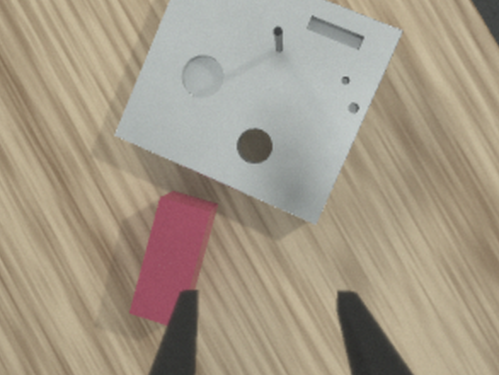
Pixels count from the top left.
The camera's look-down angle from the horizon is 83 degrees.
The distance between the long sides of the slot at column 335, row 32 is 0.9 centimetres.
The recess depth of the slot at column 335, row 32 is 1.1 centimetres.
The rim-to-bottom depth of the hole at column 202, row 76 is 1.0 centimetres.
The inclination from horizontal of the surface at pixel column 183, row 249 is 0 degrees.
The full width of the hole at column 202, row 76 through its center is 2.8 centimetres.
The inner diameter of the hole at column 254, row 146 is 2.3 centimetres.
